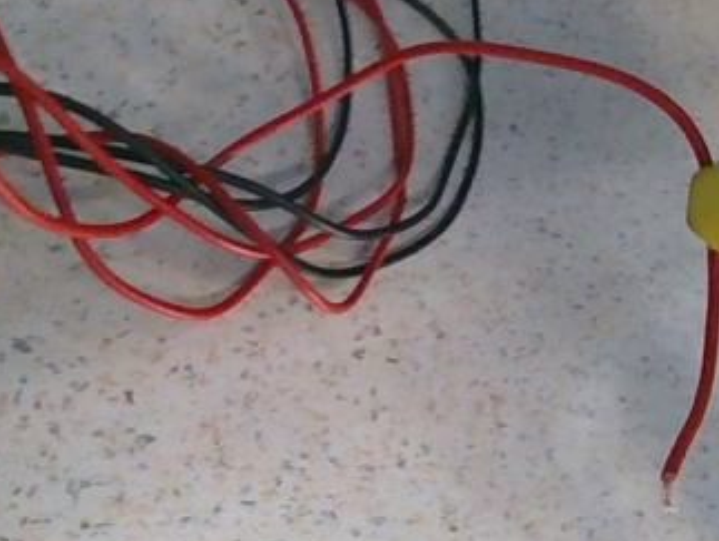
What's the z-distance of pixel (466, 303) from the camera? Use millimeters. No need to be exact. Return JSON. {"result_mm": 286}
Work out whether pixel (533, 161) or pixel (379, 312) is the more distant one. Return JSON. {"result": "pixel (533, 161)"}
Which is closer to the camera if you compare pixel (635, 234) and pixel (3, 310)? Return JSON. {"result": "pixel (3, 310)"}
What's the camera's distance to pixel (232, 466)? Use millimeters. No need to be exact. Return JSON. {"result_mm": 229}
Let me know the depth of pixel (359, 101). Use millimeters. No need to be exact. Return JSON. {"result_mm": 279}
